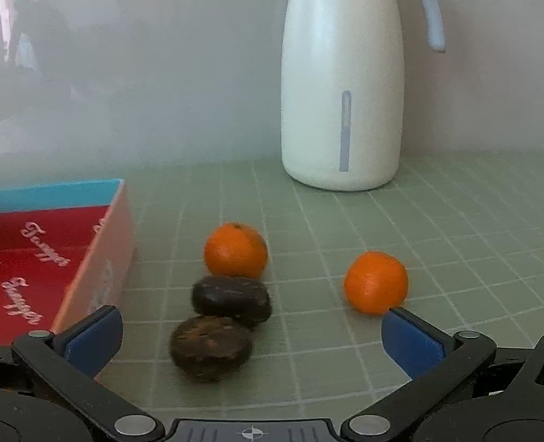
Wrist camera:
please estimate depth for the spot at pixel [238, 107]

47.4 centimeters

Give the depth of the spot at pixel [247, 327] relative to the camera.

21.5 centimeters

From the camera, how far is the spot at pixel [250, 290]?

21.6 centimeters

